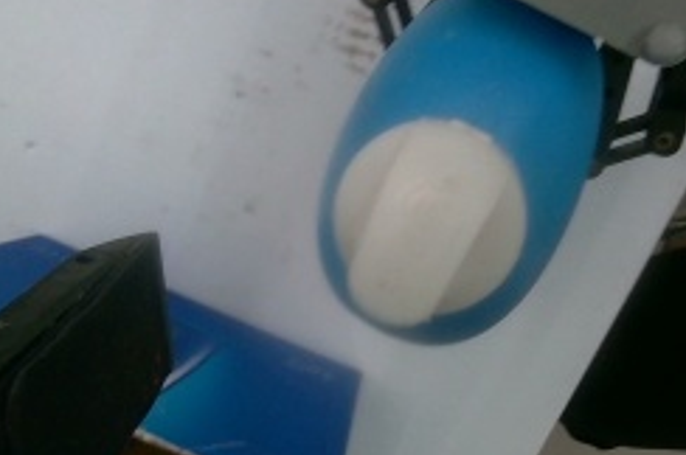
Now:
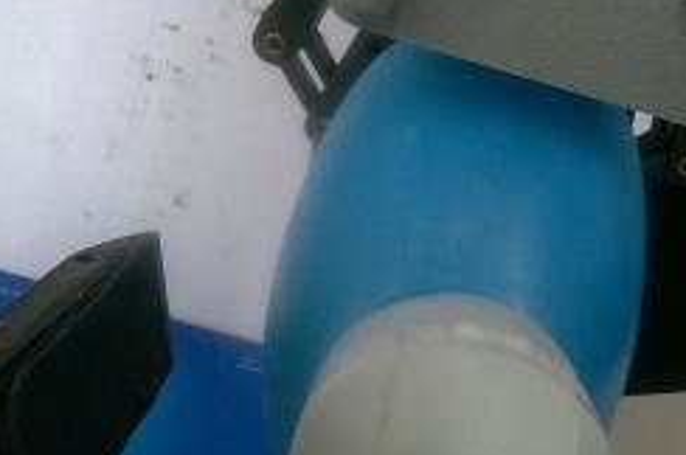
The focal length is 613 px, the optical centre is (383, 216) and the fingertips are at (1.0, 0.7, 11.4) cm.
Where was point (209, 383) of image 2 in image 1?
[261, 373]
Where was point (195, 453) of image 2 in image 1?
[250, 427]
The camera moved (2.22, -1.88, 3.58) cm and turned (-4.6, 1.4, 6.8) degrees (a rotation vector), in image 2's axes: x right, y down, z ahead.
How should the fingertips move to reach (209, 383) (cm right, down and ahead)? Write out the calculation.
Match in image 1: (261, 373)
Lens distortion: small
With the camera's turn undone = (261, 373) rotated by (4.6, -1.4, -6.8) degrees = (264, 336)
Shift in x = 264 - 209 = 55 px
Pixels from centre = 264 - 383 = -119 px
Depth = (focal length * move right - pixels from centre * move ahead) / shift = (613 * 2.22 - (-119) * 3.58) / 55 = (1360.86 - (-426.02)) / 55 = 1786.88 / 55 = 32.5 cm
Right of the camera = (x - centre x) * depth / focal length = (209 - 383) * 32.5 / 613 = -9.2 cm
Down from the camera = (y - centre y) * depth / focal length = (383 - 216) * 32.5 / 613 = 8.9 cm
Offset = (right, down, depth) - fingertips = (-9.2, 8.9, 32.5) - (1.0, 0.7, 11.4) = (-10.2, 8.2, 21.1) cm
Between the fingers? no
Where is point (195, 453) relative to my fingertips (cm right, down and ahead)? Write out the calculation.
Match in image 1: (250, 427)
Lens distortion: small
With the camera's turn undone = (250, 427) rotated by (4.6, -1.4, -6.8) degrees = (260, 389)
Shift in x = 260 - 195 = 65 px
Pixels from centre = 260 - 383 = -123 px
Depth = (focal length * move right - pixels from centre * move ahead) / shift = (613 * 2.22 - (-123) * 3.58) / 65 = (1360.86 - (-440.34)) / 65 = 1801.2 / 65 = 27.7 cm
Right of the camera = (x - centre x) * depth / focal length = (195 - 383) * 27.7 / 613 = -8.5 cm
Down from the camera = (y - centre y) * depth / focal length = (453 - 216) * 27.7 / 613 = 10.7 cm
Offset = (right, down, depth) - fingertips = (-8.5, 10.7, 27.7) - (1.0, 0.7, 11.4) = (-9.5, 10.0, 16.3) cm
Between the fingers? no
